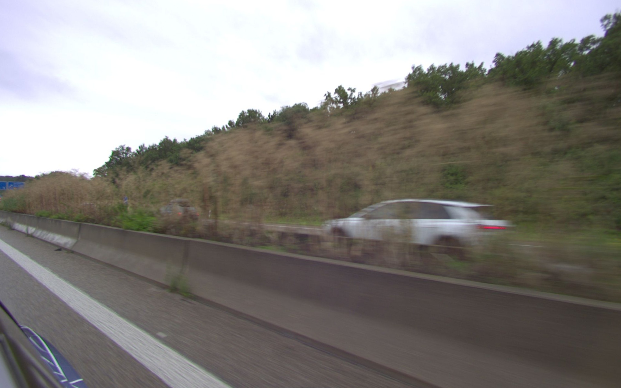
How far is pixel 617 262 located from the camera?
94.5 inches

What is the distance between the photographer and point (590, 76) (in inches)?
90.8

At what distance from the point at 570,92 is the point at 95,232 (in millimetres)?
9476

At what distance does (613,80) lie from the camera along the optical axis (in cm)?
223

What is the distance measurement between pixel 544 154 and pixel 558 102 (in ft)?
1.32

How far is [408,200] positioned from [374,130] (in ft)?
2.78

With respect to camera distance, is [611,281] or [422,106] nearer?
[611,281]

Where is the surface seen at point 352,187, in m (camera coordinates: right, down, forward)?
(0.61, -0.07, 4.23)

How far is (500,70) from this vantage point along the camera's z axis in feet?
8.78

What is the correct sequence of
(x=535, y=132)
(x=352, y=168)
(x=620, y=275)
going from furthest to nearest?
(x=352, y=168) > (x=535, y=132) > (x=620, y=275)

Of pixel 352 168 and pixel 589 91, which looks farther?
pixel 352 168

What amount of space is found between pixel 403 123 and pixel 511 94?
0.97 metres

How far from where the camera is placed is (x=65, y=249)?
30.8 ft

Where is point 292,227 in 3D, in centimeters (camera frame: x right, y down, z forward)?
(-23, 58, 553)

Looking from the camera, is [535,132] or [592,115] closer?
[592,115]

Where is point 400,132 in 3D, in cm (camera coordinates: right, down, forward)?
(106, -66, 360)

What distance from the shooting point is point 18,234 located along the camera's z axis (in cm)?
1445

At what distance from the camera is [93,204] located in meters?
11.5

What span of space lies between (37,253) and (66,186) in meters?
3.41

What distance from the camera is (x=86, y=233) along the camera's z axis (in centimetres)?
868

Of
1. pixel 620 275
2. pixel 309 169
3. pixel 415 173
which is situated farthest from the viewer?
pixel 309 169

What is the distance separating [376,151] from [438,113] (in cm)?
83

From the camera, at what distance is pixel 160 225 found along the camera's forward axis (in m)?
6.82
